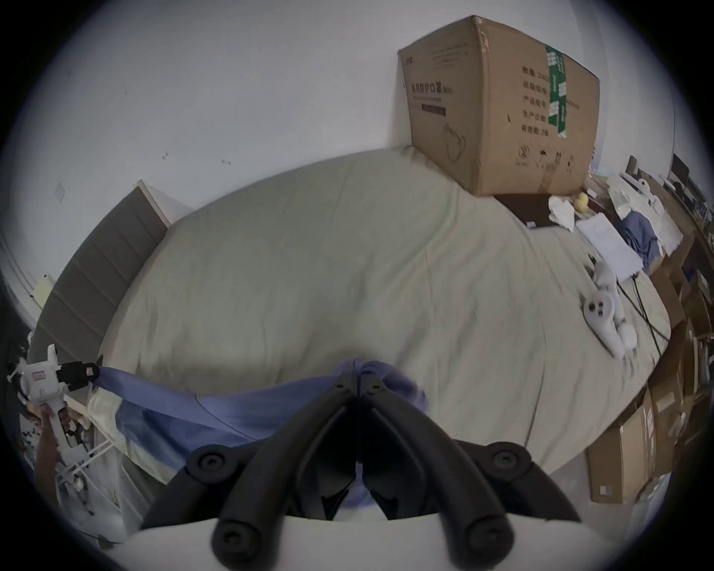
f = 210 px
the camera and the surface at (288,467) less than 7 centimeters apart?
yes
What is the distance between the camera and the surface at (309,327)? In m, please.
0.317 meters
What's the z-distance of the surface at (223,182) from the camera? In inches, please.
35.5 inches
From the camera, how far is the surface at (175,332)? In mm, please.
364 millimeters
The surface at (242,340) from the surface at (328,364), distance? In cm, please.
16.6 centimeters
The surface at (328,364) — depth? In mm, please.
274 millimeters
